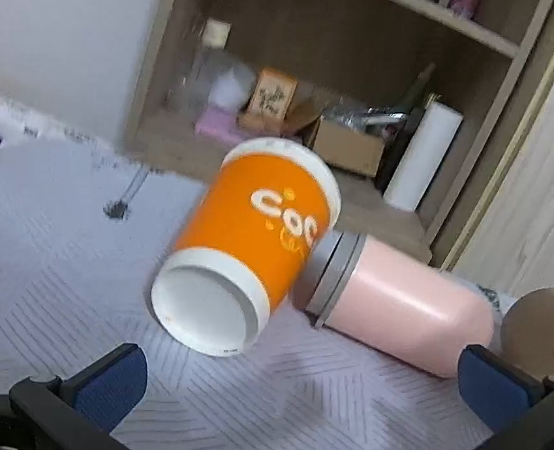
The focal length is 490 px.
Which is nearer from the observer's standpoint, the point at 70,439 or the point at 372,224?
the point at 70,439

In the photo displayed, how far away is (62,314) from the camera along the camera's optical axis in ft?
0.78

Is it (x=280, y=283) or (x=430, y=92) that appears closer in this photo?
(x=280, y=283)

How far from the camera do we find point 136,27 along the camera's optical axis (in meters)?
0.95

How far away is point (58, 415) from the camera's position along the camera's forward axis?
78 millimetres

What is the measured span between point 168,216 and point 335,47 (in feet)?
2.11

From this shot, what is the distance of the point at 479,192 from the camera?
654mm

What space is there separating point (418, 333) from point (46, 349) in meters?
0.21

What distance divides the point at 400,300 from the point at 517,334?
105 mm

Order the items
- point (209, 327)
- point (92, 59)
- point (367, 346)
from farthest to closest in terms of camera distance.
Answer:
point (92, 59), point (367, 346), point (209, 327)

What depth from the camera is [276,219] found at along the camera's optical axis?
26.8 cm

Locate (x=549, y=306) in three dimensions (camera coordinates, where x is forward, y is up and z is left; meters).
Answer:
(0.305, -0.057, -0.193)

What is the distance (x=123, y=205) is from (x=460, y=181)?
528 millimetres

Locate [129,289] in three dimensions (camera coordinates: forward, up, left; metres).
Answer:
(0.274, -0.037, 0.086)

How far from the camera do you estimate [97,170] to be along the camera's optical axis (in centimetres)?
37.5

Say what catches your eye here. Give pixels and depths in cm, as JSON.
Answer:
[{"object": "orange paper cup", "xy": [249, 250], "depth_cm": 24.2}, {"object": "paper roll", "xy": [422, 159], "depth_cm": 74.6}, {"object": "pink tumbler", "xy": [396, 299], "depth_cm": 28.3}]

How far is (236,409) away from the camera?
0.23m

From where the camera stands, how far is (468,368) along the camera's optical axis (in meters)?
0.13
